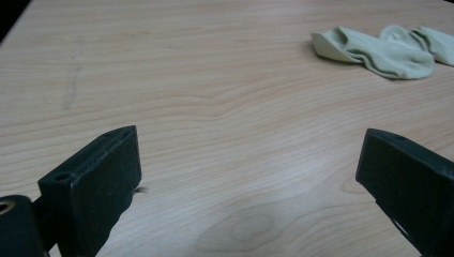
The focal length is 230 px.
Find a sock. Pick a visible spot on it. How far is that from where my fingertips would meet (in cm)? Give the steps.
Where the fingertips would meet: at (248, 141), depth ≈ 11.2 cm
Sock: at (396, 61), depth ≈ 27.3 cm
Forward = object depth - fingertip depth = 27.3 - 11.2 = 16.1 cm
Right of the fingertips ≈ 19.3 cm
Down from the fingertips ≈ -8.6 cm
Straight-line distance = √(forward² + right² + down²) = √(16.1² + 19.3² + (-8.6)²) = 26.6 cm
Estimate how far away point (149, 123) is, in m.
0.18
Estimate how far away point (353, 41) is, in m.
0.28
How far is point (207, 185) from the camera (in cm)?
14.7
